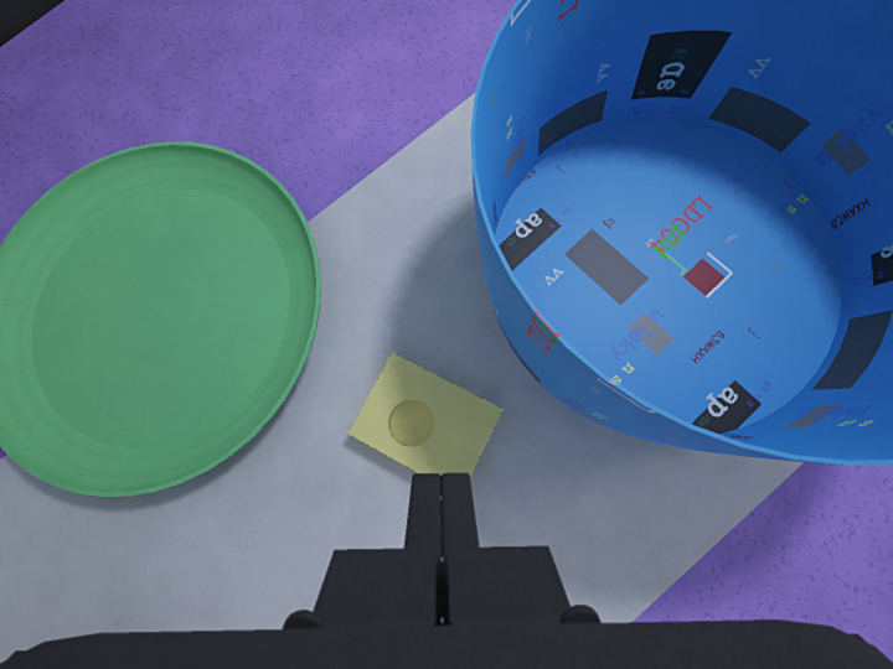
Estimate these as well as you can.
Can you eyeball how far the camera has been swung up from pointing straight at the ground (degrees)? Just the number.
14
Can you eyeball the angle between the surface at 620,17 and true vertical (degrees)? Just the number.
2
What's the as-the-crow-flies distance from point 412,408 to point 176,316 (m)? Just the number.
0.181
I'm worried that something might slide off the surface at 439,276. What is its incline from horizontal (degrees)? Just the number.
0
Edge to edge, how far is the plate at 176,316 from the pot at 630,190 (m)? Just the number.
0.107
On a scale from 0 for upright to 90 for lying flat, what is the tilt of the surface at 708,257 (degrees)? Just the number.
90
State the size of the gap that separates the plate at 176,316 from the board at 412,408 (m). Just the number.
0.044
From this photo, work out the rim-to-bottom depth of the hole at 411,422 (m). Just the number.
0.007
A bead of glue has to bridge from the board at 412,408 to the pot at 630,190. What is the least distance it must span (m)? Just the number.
0.027
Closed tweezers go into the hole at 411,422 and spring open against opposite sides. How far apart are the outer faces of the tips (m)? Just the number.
0.028
